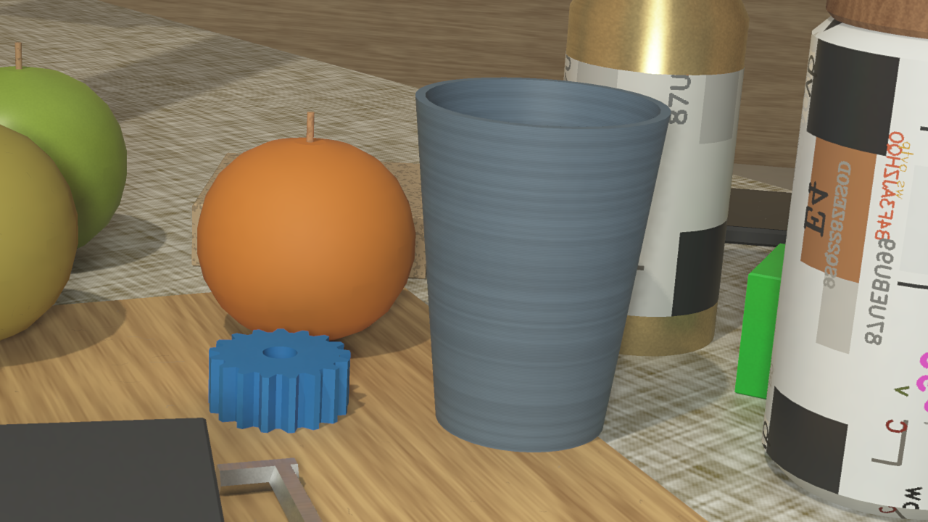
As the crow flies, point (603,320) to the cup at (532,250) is 35 millimetres.
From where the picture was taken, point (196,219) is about 619 millimetres away.
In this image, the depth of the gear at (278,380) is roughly 463 millimetres.
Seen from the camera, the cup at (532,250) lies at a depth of 436 millimetres.
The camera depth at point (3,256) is 484 millimetres.
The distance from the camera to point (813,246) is 432 millimetres.
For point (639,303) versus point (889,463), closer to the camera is point (889,463).
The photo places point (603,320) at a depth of 454 millimetres.
